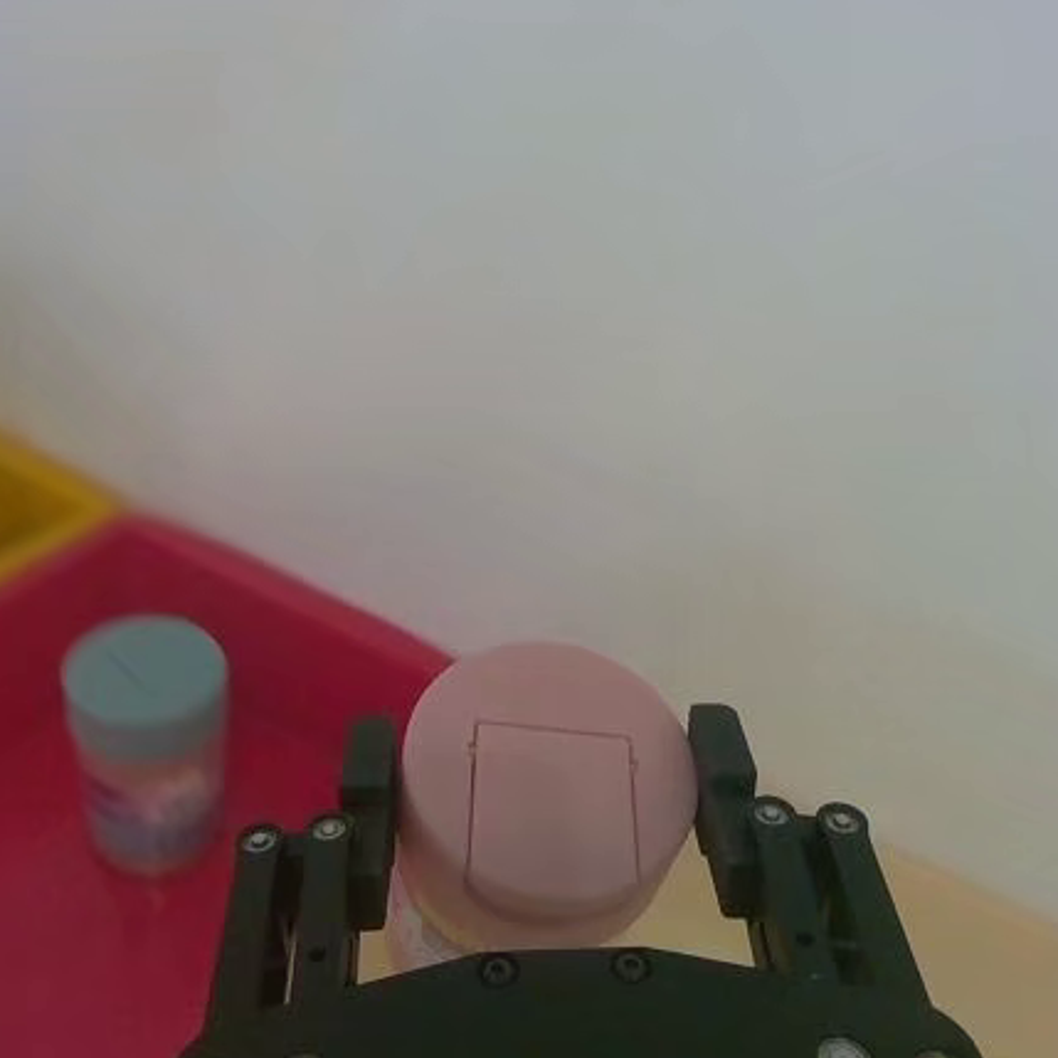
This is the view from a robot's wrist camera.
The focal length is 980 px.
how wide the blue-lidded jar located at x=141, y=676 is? Approximately 43 mm.
